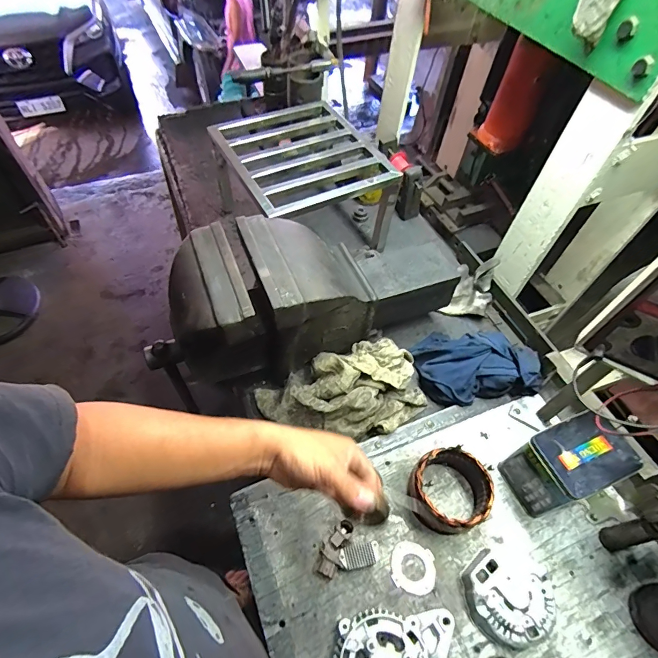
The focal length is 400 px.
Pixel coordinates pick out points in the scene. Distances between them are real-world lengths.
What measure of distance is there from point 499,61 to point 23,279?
82.66 inches

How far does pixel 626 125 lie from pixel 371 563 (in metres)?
0.80

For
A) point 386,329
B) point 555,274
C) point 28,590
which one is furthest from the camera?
point 555,274

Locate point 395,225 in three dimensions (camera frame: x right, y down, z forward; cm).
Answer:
(17.7, -27.9, 109.2)

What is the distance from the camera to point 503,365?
73.7 centimetres

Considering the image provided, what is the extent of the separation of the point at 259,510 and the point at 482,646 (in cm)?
35.2

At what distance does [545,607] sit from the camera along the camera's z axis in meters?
0.54

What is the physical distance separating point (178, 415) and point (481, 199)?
47.00 inches

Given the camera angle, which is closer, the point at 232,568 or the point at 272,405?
the point at 272,405

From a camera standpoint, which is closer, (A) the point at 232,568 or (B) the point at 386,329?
(B) the point at 386,329

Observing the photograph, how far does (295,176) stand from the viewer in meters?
0.83

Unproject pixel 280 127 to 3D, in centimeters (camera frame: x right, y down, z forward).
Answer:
(-11.9, -48.0, 95.1)

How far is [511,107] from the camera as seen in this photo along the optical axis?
1.03 meters

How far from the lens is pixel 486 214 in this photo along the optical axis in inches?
50.76

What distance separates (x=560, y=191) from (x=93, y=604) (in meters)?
0.96

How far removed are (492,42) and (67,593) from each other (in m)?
1.62

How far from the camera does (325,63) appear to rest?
1.04 metres

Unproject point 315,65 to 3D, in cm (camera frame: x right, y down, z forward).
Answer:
(-3.7, -67.7, 103.3)

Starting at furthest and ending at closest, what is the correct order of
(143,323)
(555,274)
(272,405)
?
(143,323) > (555,274) > (272,405)

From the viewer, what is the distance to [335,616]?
53.8cm

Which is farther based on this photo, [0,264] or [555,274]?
[0,264]

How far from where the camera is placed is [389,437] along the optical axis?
27.62 inches

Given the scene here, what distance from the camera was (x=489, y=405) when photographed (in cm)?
75.4
